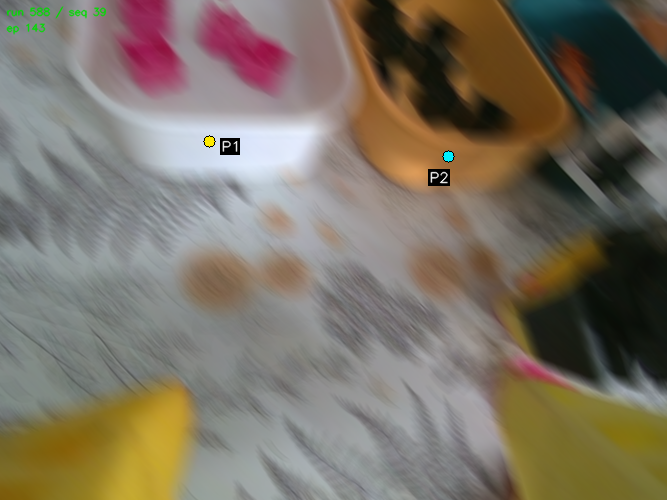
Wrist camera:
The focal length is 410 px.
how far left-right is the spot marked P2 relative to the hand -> right by 7.2 cm
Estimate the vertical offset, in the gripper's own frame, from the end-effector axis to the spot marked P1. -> up by 2.6 cm
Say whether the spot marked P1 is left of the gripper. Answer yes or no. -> yes
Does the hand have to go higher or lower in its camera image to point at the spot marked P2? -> up
